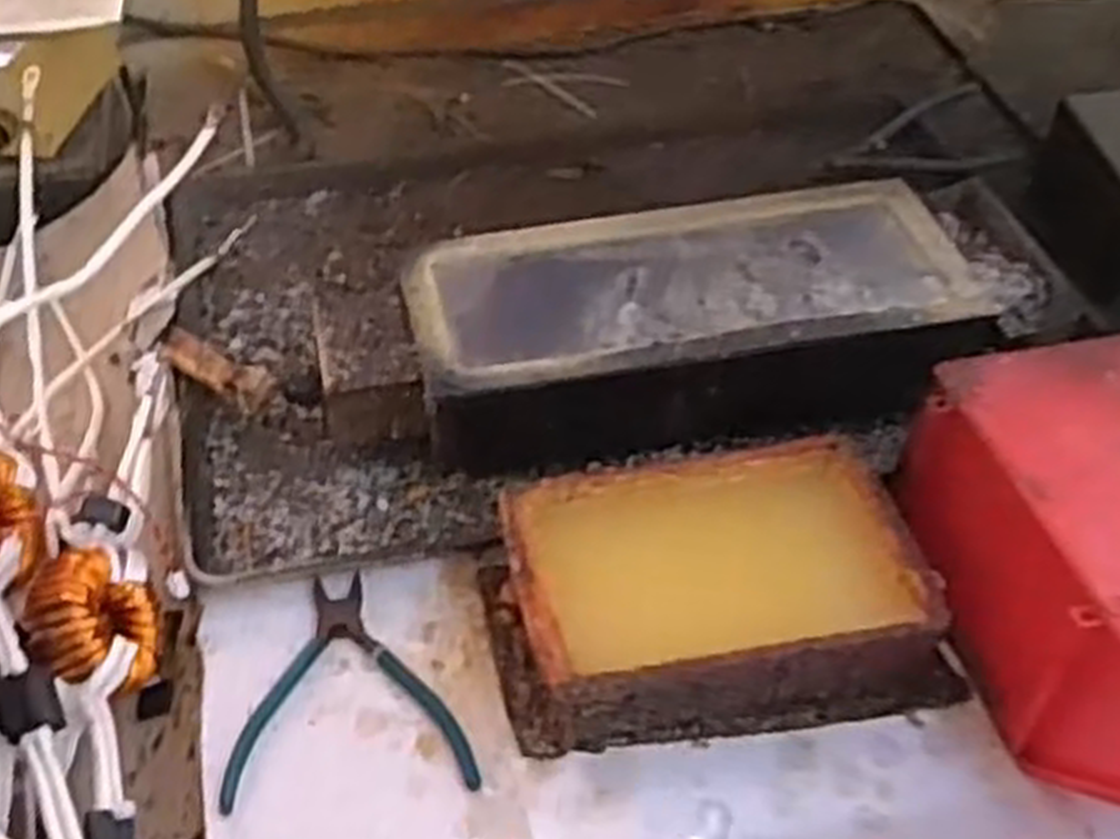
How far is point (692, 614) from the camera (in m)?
0.604
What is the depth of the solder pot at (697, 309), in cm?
77.0
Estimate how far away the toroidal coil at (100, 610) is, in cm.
63.2
